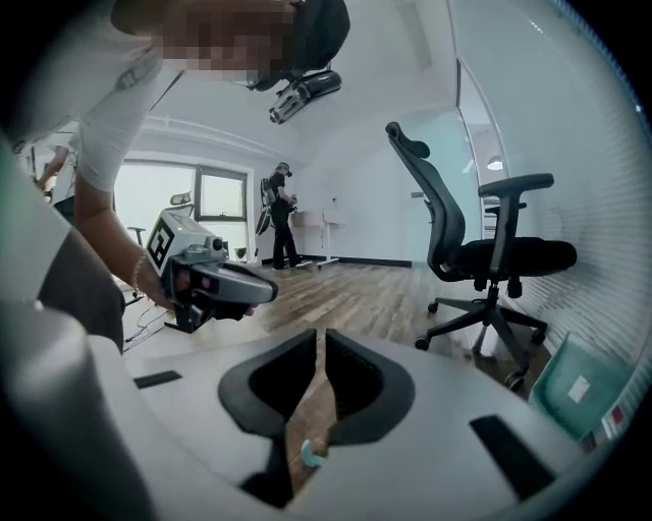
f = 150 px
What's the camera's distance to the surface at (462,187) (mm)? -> Roughly 1520 millimeters.
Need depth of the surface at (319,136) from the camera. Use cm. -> Maybe 270.8 centimeters.
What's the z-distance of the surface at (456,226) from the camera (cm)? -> Depth: 60.6 centimeters.
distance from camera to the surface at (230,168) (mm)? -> That's 2286 millimeters.
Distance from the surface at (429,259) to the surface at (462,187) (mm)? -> That's roughly 1840 millimeters.
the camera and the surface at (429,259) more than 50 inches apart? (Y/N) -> N.
